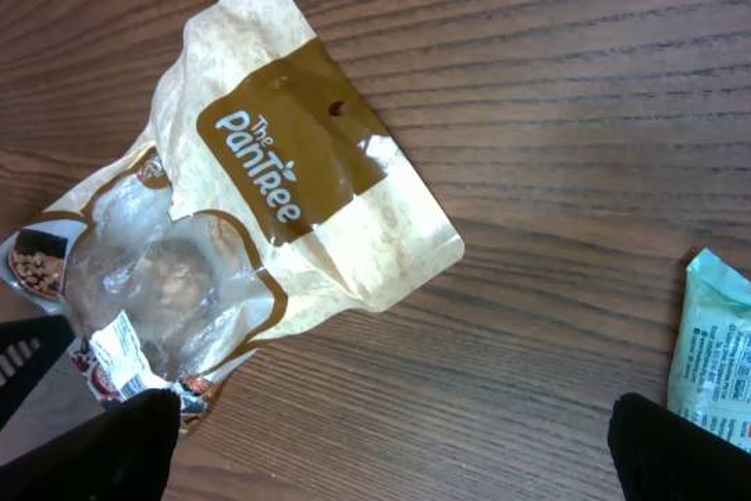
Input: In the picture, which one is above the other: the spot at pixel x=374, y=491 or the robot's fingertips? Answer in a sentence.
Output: The robot's fingertips appear above the spot at pixel x=374, y=491 in the picture.
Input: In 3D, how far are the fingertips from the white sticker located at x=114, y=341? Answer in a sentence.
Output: Distance is 204 mm.
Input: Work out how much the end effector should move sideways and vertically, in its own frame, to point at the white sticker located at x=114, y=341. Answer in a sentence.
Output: It's 149 mm left and 71 mm down.
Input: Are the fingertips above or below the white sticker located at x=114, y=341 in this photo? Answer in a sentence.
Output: The fingertips appear below the white sticker located at x=114, y=341 in the photo.
